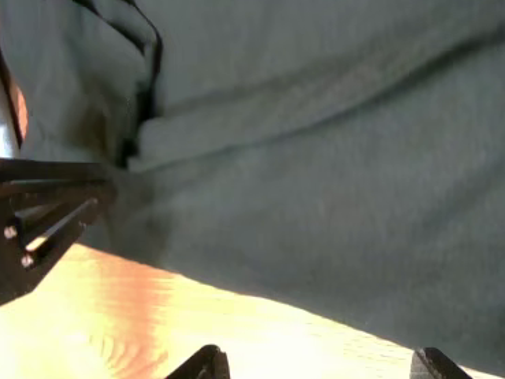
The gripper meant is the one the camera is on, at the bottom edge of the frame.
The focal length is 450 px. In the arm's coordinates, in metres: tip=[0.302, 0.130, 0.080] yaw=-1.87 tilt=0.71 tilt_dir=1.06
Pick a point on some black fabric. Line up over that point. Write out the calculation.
Black fabric: pixel (426, 148)
Spot straight below the gripper: (479, 250)
Offset right in the picture: about -0.024 m
Offset up in the picture: about 0.034 m
Picture right, in the arm's axes = (cos(yaw), sin(yaw)) = (cos(-1.87), sin(-1.87)) = (-0.295, -0.956)
Picture up, in the arm's axes = (-sin(yaw), cos(yaw)) = (0.956, -0.295)
Move = offset right * picture right + offset up * picture up = -0.024 * (-0.295, -0.956) + 0.034 * (0.956, -0.295) = (0.040, 0.013) m
Target = tip + move = (0.302, 0.130) + (0.040, 0.013) = (0.342, 0.143) m
Length of the move = sqrt(0.040^2 + 0.013^2) = 0.042 m
Lined up to begin with (within 0.02 m)? 0.042 >= 0.02, so no
